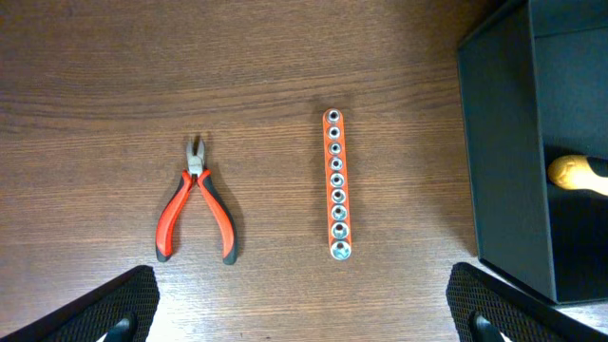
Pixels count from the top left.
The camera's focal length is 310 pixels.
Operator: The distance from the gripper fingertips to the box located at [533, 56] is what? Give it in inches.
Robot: 7.2 inches.
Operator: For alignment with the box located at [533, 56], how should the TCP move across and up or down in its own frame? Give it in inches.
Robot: 5.1 inches to the right, then 2.2 inches up.
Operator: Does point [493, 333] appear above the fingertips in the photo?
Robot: No.
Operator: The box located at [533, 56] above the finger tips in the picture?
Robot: Yes.
